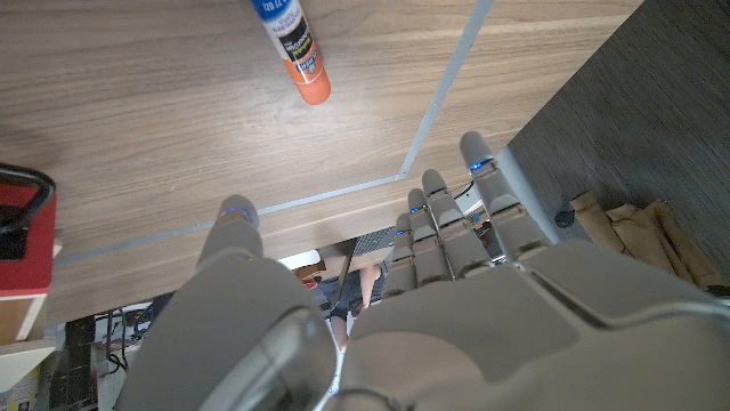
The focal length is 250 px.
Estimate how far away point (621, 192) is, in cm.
121.9
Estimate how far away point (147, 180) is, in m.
0.269
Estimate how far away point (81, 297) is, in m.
0.453
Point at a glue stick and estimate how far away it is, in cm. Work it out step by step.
Location: (308, 58)
Endpoints: (280, 55), (311, 39)
Size in pixels = sqrt((311 - 280)**2 + (55 - 39)**2) = 35 px
Real size ~ 2.4 cm
Distance from the camera = focal length * real size / size in pixels = 250 * 2.4 / 35 = 17.1 cm
